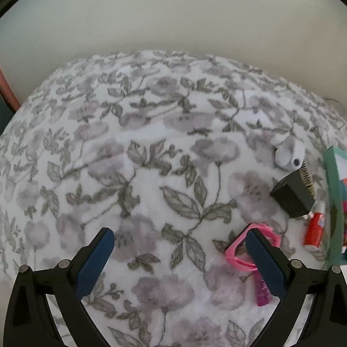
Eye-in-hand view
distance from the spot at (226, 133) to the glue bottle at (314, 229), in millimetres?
193 mm
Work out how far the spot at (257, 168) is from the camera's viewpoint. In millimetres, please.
209 mm
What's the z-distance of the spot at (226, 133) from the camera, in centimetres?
23.5 cm
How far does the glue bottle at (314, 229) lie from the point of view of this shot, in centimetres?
15.0 cm
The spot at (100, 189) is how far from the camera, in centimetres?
20.2 cm
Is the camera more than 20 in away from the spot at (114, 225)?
no
